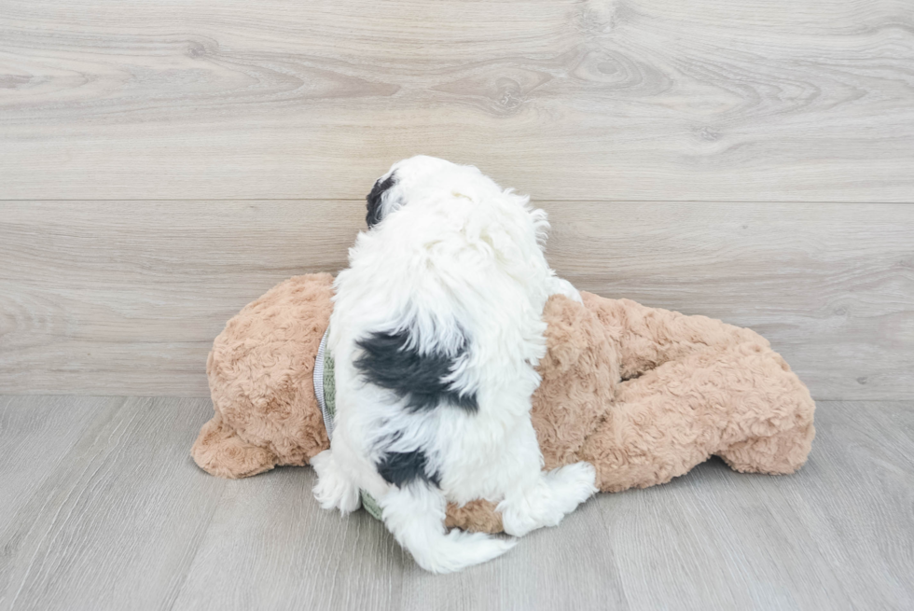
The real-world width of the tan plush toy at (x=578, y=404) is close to 0.191 meters.
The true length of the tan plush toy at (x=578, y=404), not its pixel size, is 0.479 meters.
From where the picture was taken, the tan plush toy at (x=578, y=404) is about 0.608 meters away.
